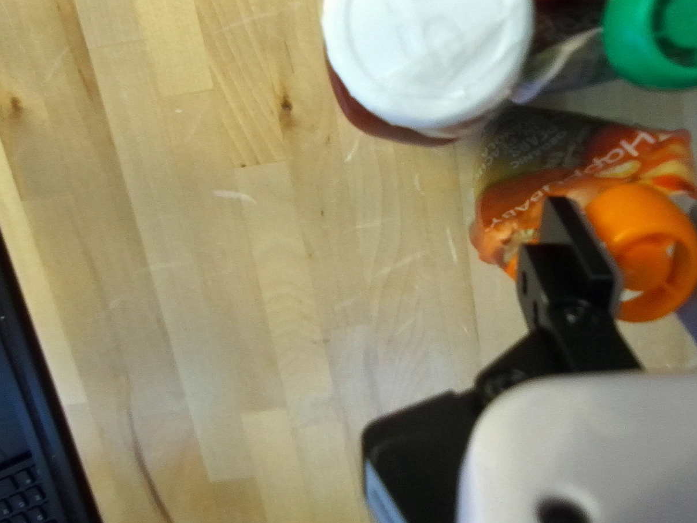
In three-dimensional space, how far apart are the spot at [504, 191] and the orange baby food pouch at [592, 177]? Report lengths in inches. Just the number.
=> 1.2
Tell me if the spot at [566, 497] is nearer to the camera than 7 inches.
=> Yes.
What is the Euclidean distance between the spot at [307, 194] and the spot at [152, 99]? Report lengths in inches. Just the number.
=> 3.5
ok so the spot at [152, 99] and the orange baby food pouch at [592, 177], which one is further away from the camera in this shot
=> spot at [152, 99]
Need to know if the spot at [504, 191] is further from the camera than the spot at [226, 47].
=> No.
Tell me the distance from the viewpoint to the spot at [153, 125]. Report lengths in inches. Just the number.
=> 12.1
